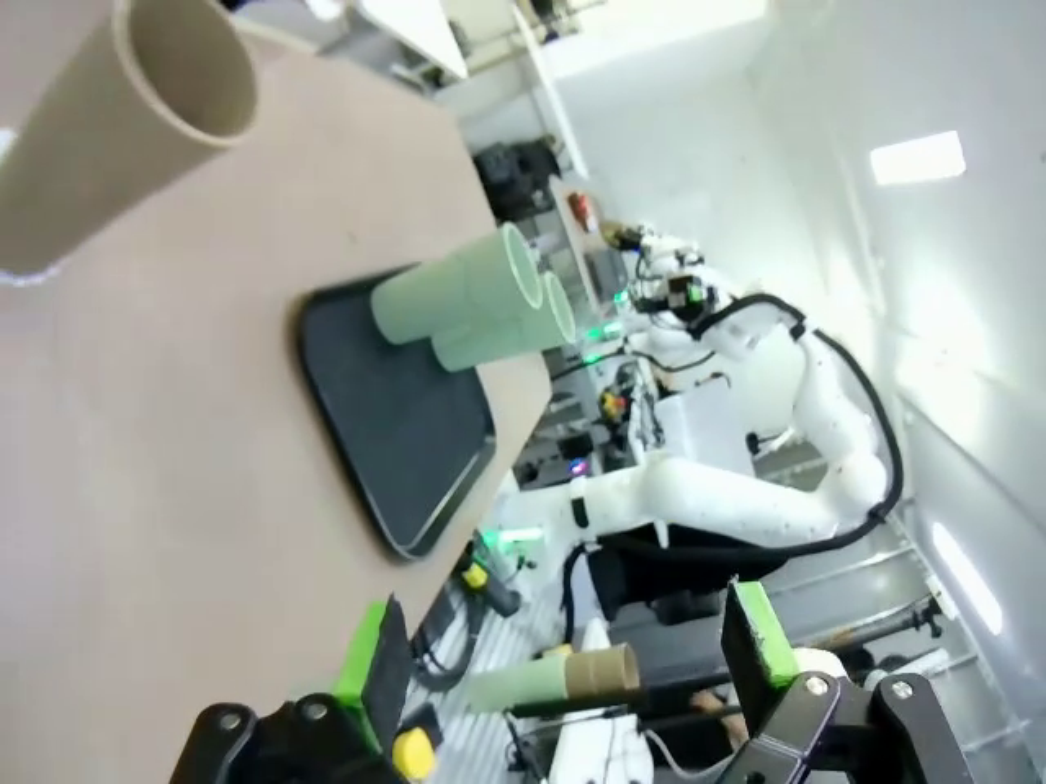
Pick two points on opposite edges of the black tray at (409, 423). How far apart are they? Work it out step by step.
Actual size ~ 26.1 cm
Edges: (351, 282), (450, 517)
Apparent size = sqrt((450 - 351)**2 + (517 - 282)**2) = 255 px
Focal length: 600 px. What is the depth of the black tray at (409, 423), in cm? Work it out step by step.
Depth = focal length * actual size / apparent size = 600 * 26.1 / 255 = 61.4 cm
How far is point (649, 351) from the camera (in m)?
2.489
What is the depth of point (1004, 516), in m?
2.710
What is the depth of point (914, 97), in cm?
237.2
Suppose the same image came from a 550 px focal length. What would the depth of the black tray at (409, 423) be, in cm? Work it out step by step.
Depth = focal length * actual size / apparent size = 550 * 26.1 / 255 = 56.3 cm
